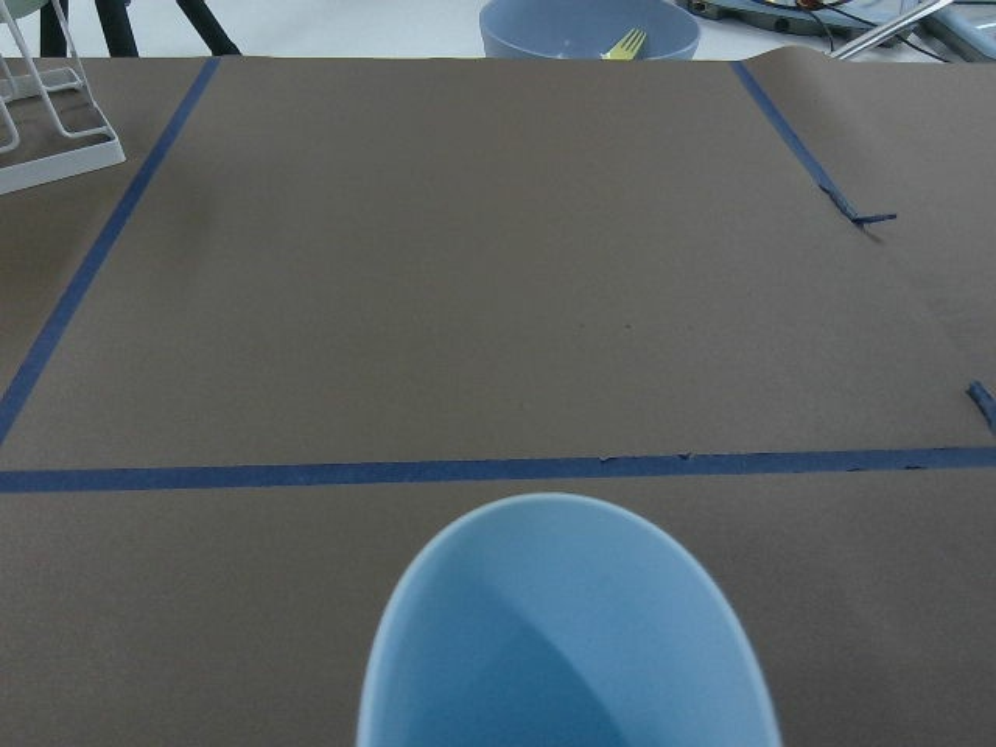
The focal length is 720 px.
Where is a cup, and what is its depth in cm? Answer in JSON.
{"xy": [567, 623], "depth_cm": 16.6}
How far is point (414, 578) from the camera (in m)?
0.141
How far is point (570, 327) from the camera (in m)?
0.332
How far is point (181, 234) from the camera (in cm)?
37.6
